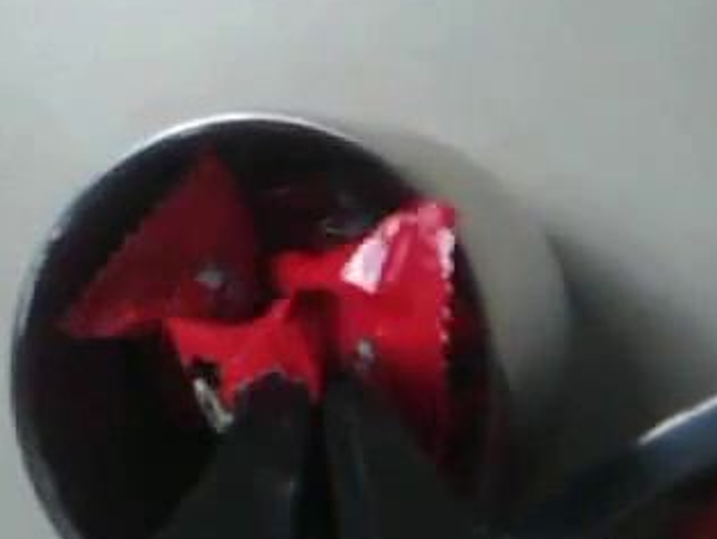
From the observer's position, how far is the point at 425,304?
0.415ft

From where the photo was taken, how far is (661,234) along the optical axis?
203 mm

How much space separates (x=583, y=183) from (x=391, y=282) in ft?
0.288

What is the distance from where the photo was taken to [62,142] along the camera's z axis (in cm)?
24.0

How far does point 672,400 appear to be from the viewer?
0.203 m

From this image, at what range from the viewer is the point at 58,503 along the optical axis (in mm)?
148

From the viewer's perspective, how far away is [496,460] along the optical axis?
0.140 m

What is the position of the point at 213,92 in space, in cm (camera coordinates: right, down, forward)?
(-3.0, -3.7, 22.9)

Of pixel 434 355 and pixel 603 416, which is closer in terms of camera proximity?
pixel 434 355

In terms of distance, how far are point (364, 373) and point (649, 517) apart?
0.065 metres

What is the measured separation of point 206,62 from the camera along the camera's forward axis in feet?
0.754

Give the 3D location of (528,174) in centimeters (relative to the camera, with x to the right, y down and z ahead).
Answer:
(3.2, -1.8, 21.0)

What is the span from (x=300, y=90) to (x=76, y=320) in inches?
3.45

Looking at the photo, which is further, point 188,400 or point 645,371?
point 645,371

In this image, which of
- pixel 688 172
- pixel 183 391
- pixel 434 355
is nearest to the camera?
pixel 434 355

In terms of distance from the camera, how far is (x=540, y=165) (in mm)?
210

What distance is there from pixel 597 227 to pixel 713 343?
0.028m

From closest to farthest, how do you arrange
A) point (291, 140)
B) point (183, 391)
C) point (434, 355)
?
1. point (434, 355)
2. point (291, 140)
3. point (183, 391)

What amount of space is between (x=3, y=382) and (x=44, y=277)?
100 mm

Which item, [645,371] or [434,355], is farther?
[645,371]

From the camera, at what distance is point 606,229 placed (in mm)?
206

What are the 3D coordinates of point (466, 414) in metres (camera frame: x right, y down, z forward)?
(0.013, 0.017, 0.135)

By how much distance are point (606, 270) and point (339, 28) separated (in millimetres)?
70
